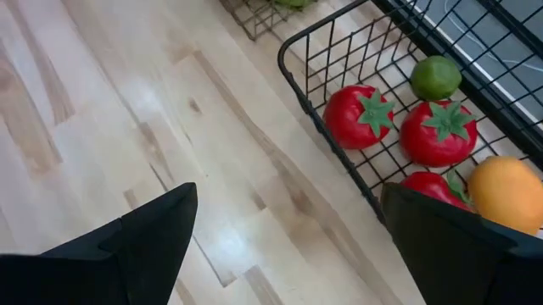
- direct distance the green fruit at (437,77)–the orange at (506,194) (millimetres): 132
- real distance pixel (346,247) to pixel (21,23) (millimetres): 532
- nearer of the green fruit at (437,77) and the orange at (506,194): orange
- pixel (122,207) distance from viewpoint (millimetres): 320
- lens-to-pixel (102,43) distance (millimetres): 377
